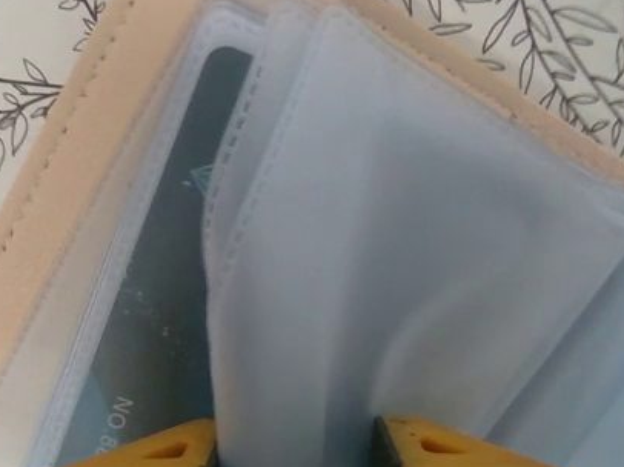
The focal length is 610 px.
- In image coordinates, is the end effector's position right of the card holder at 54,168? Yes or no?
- yes
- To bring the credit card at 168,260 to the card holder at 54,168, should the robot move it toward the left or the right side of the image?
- left
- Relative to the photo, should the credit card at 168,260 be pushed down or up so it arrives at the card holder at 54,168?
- up
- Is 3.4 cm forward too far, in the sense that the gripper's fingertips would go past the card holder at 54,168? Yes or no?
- yes
